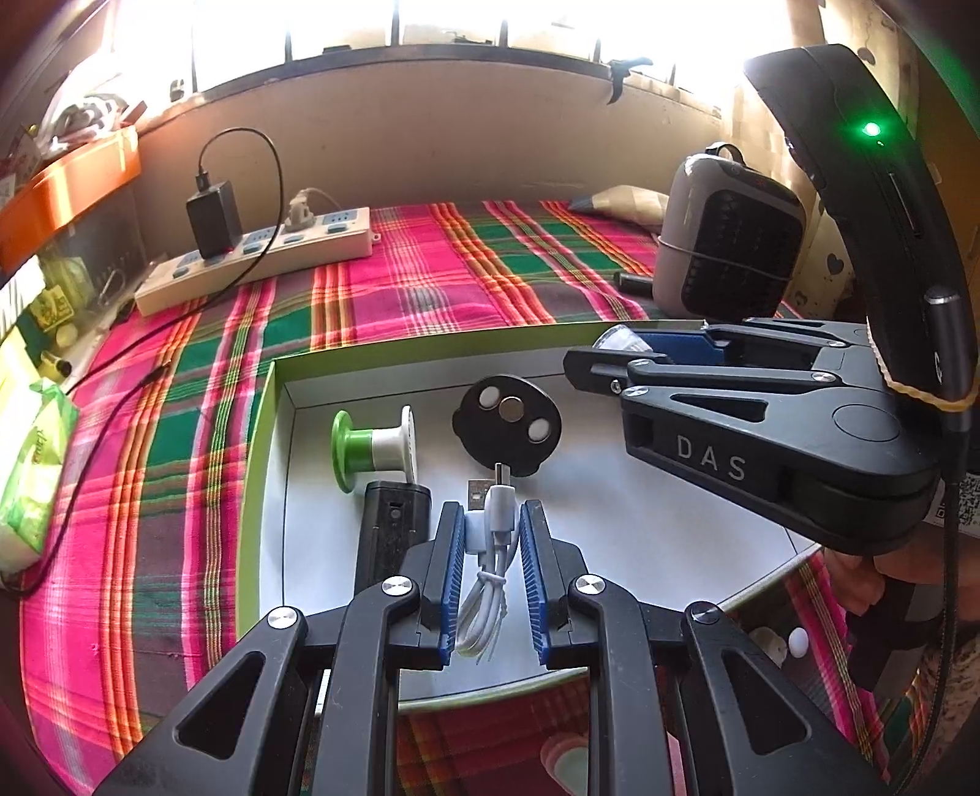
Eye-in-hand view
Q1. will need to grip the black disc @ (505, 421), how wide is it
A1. That'd be about 1.8 in.

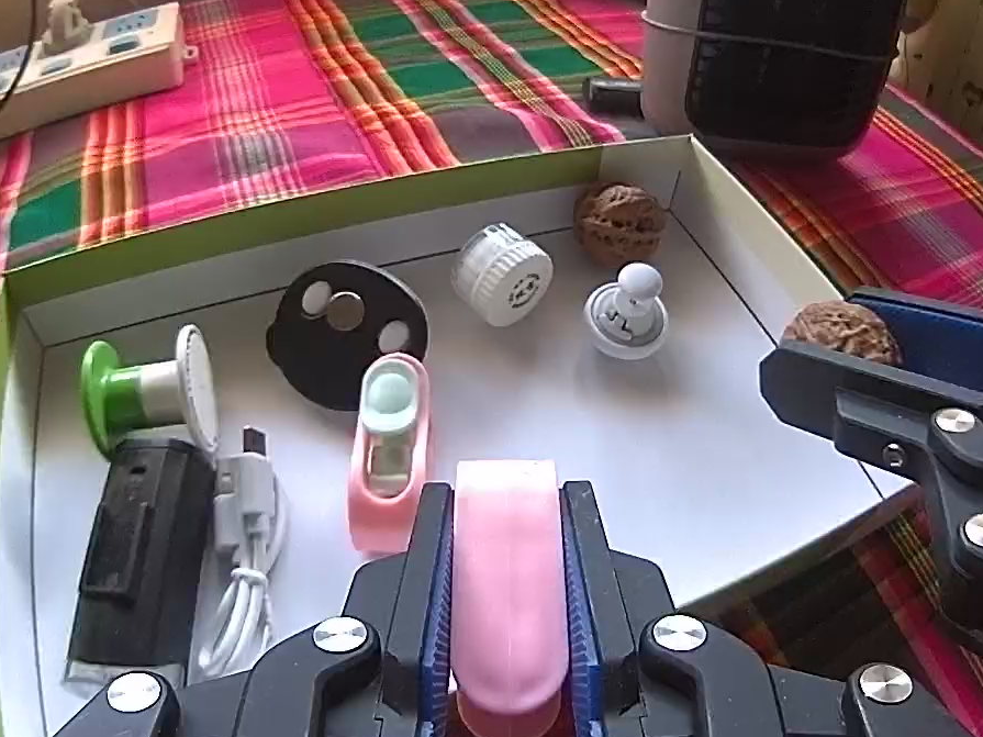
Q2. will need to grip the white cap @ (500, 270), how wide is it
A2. That'd be about 1.1 in.

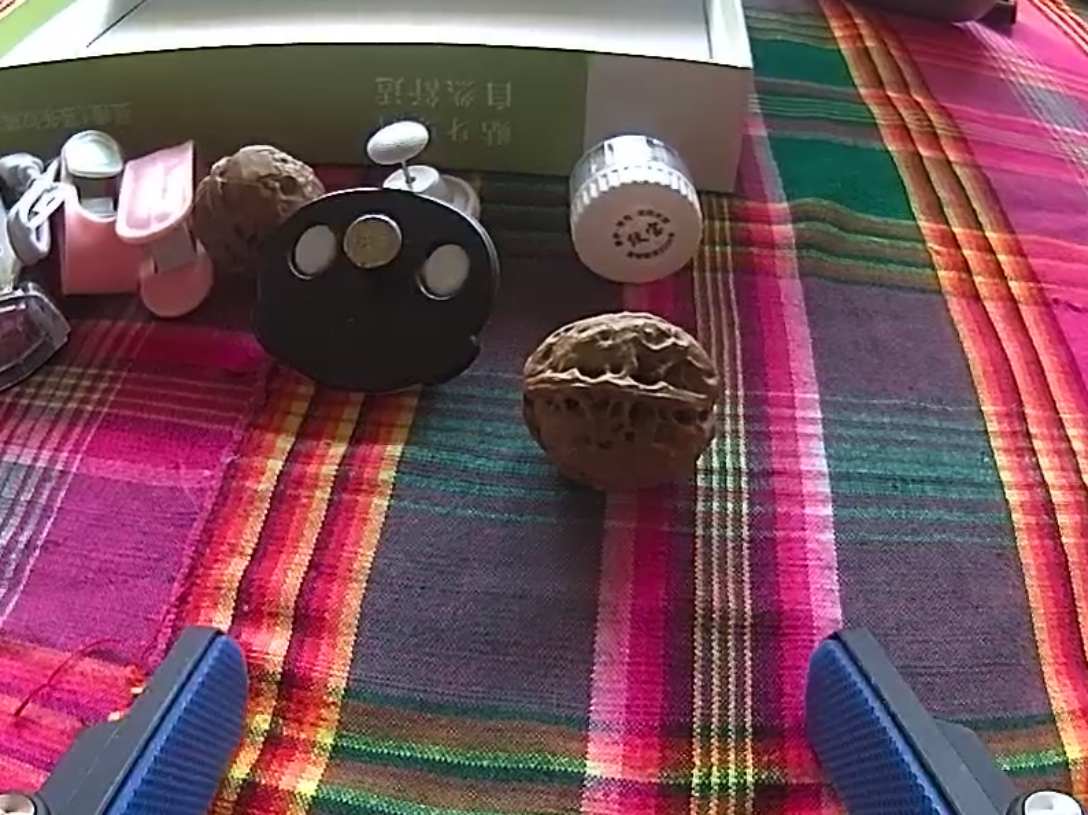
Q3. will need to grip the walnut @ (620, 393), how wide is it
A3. That'd be about 1.2 in.

